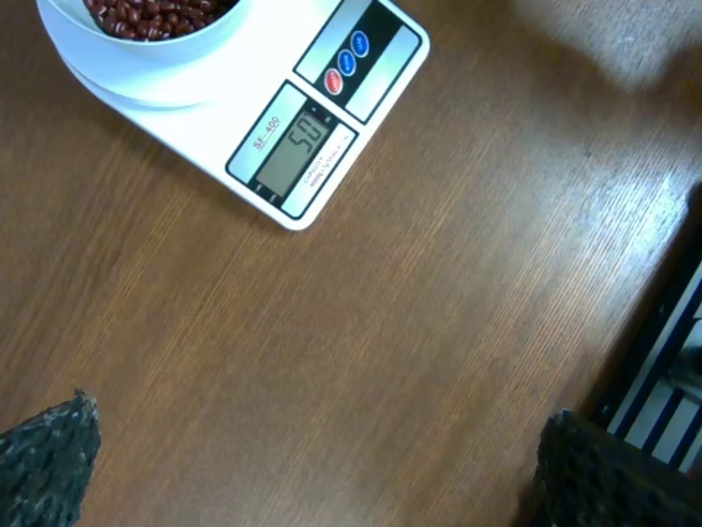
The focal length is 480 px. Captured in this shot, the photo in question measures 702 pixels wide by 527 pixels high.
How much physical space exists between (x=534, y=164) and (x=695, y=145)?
0.116 meters

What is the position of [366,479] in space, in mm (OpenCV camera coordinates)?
(10, 141, 309)

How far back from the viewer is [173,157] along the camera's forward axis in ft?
0.986

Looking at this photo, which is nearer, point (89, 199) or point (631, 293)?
point (89, 199)

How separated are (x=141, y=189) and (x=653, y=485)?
0.300 metres

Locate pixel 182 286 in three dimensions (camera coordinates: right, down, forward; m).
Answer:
(-0.108, 0.014, 0.299)

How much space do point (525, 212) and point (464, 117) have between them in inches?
2.97

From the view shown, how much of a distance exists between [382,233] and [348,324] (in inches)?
2.48

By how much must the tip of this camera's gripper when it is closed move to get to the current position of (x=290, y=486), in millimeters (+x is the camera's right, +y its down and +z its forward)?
(-34, 110, 209)

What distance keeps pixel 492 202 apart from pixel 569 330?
0.100 meters

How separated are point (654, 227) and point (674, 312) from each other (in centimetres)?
5.9

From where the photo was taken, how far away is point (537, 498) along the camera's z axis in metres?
0.321

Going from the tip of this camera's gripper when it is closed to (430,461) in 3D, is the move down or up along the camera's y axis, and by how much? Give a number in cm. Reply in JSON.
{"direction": "down", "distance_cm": 9.6}

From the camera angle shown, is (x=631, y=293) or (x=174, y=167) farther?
(x=631, y=293)

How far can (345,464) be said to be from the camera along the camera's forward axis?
30.8cm

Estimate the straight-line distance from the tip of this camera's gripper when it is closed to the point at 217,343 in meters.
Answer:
0.222

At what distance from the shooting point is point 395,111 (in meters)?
0.315

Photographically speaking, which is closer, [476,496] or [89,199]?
[89,199]

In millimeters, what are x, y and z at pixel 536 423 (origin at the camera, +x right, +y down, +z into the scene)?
(123, 107, 321)

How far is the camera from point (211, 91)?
0.889 feet

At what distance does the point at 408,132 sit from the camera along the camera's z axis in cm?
31.6

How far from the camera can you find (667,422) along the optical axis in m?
0.310

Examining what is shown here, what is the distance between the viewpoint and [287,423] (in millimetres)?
305

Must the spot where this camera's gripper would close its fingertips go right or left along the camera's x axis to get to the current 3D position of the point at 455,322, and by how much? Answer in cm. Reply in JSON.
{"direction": "right", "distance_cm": 7.4}

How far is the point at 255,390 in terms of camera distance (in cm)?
30.3
